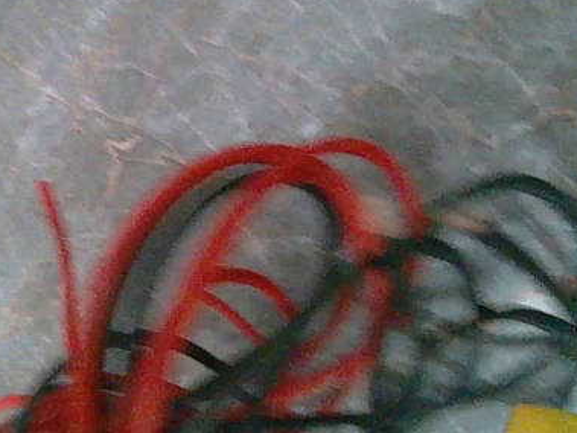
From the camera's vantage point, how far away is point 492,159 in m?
0.119

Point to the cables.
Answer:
[274,352]

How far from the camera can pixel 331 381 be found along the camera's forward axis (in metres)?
0.158

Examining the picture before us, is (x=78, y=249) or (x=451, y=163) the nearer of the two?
(x=451, y=163)

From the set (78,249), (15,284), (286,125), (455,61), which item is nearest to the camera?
(455,61)

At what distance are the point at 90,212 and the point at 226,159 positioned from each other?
0.224 feet

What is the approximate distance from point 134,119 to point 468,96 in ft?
0.295

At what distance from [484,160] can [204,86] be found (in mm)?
68

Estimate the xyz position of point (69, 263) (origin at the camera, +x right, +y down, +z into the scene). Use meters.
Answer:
(-0.080, 0.017, 0.210)

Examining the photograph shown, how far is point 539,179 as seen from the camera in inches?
4.57

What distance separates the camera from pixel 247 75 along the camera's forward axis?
0.138 metres

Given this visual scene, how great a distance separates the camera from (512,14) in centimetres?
10.6

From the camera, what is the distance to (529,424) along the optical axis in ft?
0.290

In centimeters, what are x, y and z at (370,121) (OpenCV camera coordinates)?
(1.7, -2.0, 12.8)

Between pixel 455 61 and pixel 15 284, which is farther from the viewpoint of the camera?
pixel 15 284

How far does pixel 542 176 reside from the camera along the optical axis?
0.116 metres

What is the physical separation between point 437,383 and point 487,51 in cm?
7.8

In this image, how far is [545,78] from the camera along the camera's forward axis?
10.8cm
